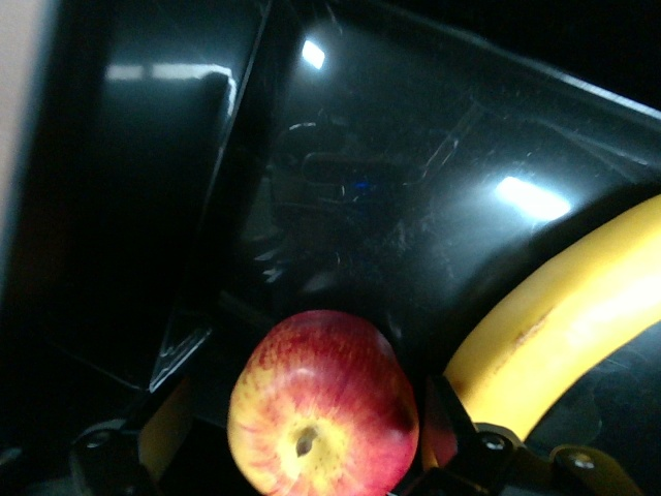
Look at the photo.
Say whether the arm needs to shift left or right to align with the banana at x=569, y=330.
Right

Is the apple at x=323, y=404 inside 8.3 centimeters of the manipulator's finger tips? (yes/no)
Yes

